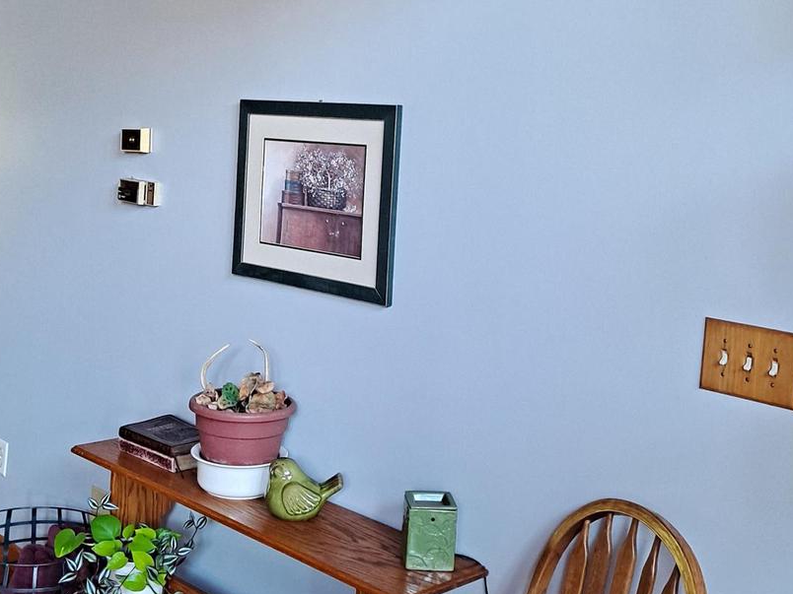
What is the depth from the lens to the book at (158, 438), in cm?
297.7
